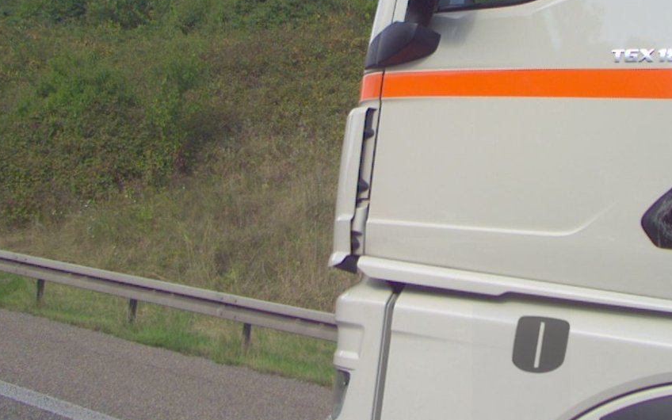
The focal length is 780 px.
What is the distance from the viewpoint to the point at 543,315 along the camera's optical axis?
226 centimetres

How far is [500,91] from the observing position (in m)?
2.40

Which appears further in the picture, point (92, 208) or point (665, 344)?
point (92, 208)

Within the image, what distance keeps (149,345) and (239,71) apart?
15493 mm

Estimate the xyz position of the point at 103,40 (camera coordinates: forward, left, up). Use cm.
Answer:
(3424, 1008, 706)

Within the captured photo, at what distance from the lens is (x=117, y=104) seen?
2073 cm

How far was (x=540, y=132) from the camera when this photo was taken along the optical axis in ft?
7.66

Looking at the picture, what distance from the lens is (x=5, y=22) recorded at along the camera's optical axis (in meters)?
33.6

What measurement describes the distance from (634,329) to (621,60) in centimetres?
73

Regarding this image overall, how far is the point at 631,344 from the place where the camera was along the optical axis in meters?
2.11

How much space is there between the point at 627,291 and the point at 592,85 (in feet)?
1.86

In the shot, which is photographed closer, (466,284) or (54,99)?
(466,284)

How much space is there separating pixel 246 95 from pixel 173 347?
45.7ft

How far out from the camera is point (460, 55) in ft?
8.03

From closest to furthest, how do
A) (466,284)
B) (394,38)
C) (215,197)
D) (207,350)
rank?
(466,284) < (394,38) < (207,350) < (215,197)

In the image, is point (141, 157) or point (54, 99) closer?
point (141, 157)

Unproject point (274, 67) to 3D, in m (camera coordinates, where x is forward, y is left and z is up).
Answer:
(24.29, 1.89, 4.19)

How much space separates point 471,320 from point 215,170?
17682mm

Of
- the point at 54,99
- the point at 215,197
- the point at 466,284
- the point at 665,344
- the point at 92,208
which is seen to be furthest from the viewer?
the point at 54,99

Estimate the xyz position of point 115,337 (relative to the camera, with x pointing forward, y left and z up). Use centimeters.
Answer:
(1018, 288, -161)

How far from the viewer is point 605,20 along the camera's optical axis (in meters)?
2.25

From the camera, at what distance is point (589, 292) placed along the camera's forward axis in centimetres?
221

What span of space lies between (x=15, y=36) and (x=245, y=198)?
72.0 ft
